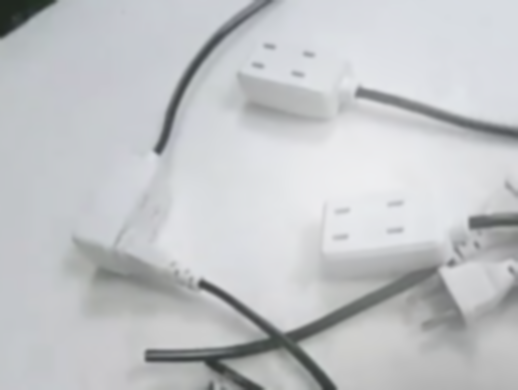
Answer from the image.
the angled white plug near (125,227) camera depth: 0.31 m
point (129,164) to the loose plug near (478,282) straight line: 0.16 m
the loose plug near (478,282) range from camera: 0.27 m
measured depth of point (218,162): 0.35 m
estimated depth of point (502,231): 0.28 m
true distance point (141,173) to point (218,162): 0.04 m
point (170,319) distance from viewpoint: 0.31 m
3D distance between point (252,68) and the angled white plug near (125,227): 0.10 m
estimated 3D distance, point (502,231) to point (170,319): 0.14 m
